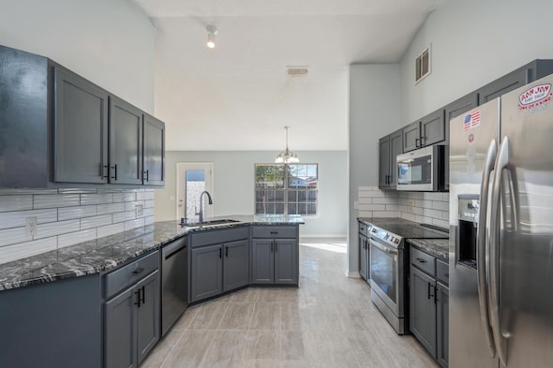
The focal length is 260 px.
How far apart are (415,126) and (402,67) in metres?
1.51

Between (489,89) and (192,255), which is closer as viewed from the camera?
(489,89)

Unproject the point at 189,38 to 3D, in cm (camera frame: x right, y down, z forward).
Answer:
(-107, -178, 329)

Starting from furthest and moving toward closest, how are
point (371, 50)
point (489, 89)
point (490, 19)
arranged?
1. point (371, 50)
2. point (490, 19)
3. point (489, 89)

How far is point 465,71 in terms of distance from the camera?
2489mm

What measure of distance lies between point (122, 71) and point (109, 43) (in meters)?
0.25

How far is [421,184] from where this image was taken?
101 inches

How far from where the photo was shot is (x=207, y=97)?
4.86 m

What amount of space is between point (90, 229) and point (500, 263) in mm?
2681

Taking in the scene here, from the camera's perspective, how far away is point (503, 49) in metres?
2.03

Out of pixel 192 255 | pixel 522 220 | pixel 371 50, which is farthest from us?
pixel 371 50

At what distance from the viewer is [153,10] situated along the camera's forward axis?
9.17 feet

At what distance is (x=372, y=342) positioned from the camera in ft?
7.33

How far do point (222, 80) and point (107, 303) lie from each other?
3.63m

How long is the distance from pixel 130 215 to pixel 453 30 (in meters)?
3.77

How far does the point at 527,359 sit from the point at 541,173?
0.66 m

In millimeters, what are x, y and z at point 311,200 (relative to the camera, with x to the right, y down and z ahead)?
(1024, 495, 7668)

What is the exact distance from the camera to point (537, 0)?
5.73ft

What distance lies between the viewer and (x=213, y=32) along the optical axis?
303 cm

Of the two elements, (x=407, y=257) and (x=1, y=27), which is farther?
(x=407, y=257)

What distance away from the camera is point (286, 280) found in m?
3.45

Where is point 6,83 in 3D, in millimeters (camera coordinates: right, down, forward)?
(-1440, -533, 1429)

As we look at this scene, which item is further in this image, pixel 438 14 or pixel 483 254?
pixel 438 14
